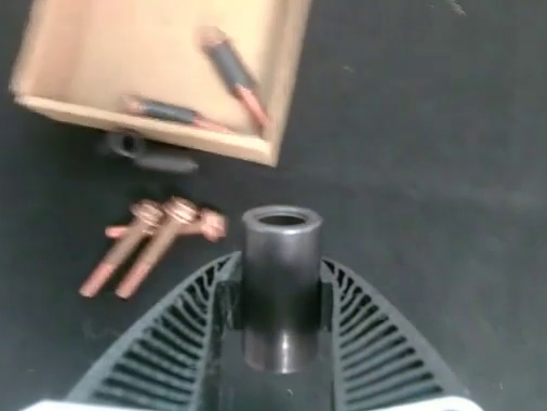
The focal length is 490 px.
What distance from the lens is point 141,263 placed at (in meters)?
0.321

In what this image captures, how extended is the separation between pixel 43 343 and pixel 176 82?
0.631ft

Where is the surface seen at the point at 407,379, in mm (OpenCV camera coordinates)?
(24, 32, 88)

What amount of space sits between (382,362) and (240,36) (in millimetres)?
298

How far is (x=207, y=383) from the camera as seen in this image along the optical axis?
9.4 cm

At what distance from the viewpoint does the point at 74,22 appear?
34.0 cm

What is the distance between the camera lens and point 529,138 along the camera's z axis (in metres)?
0.314

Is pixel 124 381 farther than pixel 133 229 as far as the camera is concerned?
No

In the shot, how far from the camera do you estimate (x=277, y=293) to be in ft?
0.389

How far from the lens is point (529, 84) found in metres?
0.321

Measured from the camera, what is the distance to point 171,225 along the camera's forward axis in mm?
319

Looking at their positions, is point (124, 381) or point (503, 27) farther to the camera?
point (503, 27)

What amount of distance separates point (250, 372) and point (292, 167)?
0.442 feet

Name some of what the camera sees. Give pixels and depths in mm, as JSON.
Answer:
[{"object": "upright sleeve", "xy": [281, 237], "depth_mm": 115}]

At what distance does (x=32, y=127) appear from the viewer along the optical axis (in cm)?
35.3

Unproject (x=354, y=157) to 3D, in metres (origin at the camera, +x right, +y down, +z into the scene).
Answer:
(0.054, -0.032, 0.325)

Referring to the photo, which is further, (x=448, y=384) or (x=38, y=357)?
(x=38, y=357)

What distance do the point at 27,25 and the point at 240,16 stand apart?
0.155 metres
